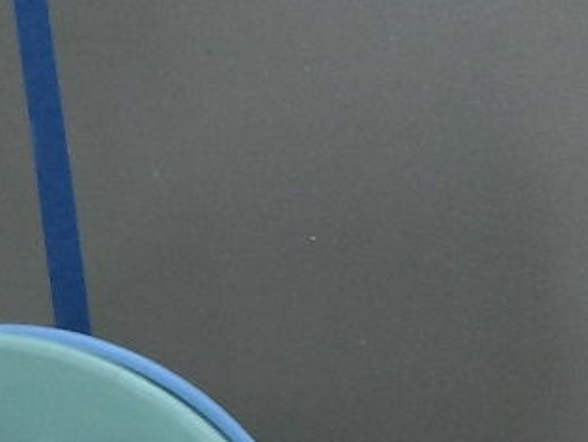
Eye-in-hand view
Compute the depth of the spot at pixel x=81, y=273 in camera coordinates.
23.5cm

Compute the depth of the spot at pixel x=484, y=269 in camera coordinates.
22.8cm

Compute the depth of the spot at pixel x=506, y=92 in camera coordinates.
23.4cm

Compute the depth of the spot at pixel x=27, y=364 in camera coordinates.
18.3cm

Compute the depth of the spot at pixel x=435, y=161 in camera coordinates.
23.3cm

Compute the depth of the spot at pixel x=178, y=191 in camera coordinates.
23.7cm

